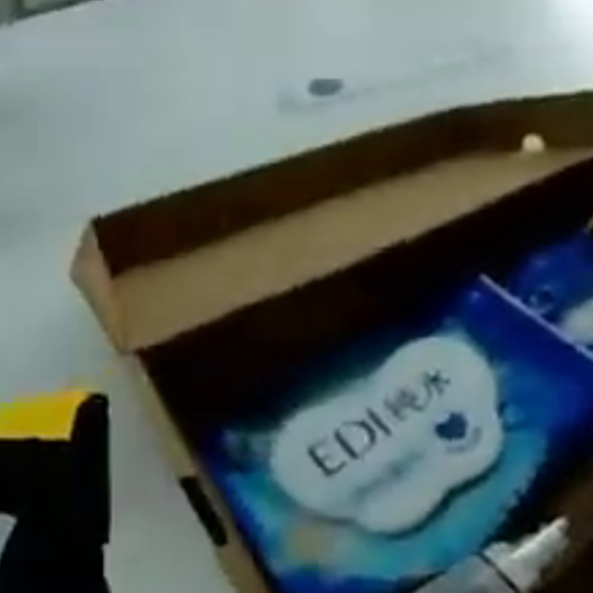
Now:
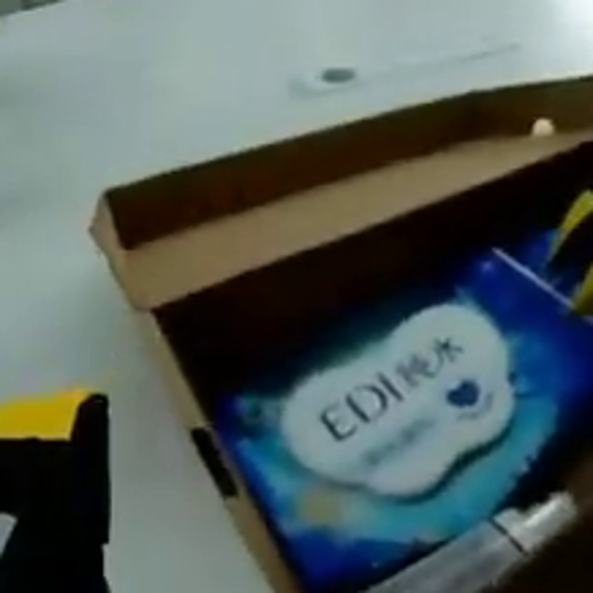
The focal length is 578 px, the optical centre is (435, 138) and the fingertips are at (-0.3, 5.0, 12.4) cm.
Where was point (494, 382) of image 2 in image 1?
[482, 414]
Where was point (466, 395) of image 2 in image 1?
[454, 428]
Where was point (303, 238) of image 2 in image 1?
[290, 268]
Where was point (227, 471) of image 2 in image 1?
[217, 518]
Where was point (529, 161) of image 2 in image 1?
[519, 184]
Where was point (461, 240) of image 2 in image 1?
[451, 266]
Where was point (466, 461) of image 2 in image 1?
[455, 494]
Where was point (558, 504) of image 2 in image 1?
[549, 534]
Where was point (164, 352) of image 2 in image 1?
[150, 395]
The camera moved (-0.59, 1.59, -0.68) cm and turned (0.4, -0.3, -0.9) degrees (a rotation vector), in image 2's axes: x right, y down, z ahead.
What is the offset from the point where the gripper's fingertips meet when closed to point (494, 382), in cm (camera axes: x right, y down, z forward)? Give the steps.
Same point in image 1: (482, 414)
Lens distortion: too large to triangulate
Depth by eye ≈ 24.7 cm
Right of the camera ≈ 2.7 cm
Down from the camera ≈ 11.1 cm
From the fingertips = (right, down, depth) - fingertips = (2.7, 11.1, 24.7) - (-0.3, 5.0, 12.4) = (3.0, 6.1, 12.3) cm
Between the fingers? no
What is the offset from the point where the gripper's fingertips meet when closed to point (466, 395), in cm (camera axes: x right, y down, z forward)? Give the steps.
Same point in image 1: (454, 428)
Lens distortion: too large to triangulate
Depth by eye ≈ 24.1 cm
Right of the camera ≈ 1.4 cm
Down from the camera ≈ 11.5 cm
From the fingertips = (right, down, depth) - fingertips = (1.4, 11.5, 24.1) - (-0.3, 5.0, 12.4) = (1.7, 6.5, 11.7) cm
Between the fingers? no
